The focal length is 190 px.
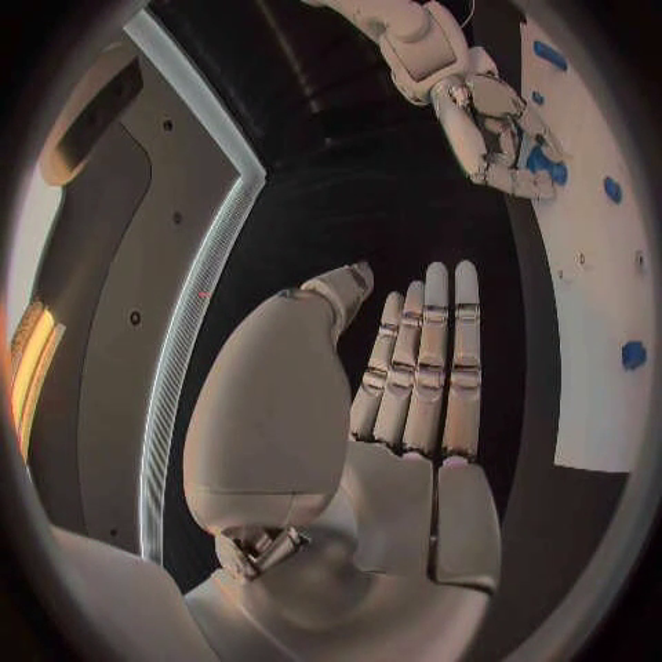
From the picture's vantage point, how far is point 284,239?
98.0cm

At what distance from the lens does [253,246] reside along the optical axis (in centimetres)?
110.0

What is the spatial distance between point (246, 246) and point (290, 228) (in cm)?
38.0

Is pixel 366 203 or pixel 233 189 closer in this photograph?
pixel 366 203

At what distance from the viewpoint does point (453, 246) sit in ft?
1.902

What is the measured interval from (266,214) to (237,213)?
291mm

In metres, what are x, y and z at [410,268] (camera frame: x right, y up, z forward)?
(0.270, 0.180, 0.622)

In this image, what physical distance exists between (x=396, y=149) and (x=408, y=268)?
2.279 ft

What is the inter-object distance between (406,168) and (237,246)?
1.157 metres

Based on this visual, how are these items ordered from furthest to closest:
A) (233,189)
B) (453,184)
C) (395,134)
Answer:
(233,189) → (395,134) → (453,184)

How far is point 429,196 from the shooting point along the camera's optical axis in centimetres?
65.9

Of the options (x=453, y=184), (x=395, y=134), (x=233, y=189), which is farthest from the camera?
(x=233, y=189)

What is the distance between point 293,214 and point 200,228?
2.192 feet

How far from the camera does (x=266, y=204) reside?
122.8cm

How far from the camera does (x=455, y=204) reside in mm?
604

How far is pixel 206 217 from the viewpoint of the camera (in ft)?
3.388

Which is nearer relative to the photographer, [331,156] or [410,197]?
[410,197]

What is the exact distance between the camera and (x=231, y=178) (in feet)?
3.750

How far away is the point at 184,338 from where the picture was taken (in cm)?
96.4

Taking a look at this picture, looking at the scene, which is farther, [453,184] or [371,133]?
[371,133]

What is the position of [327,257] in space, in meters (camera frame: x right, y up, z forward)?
(-0.032, 0.262, 0.803)

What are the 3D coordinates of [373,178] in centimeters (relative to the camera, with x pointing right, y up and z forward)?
(20.1, 64.2, 84.8)

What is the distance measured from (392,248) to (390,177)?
0.391 m
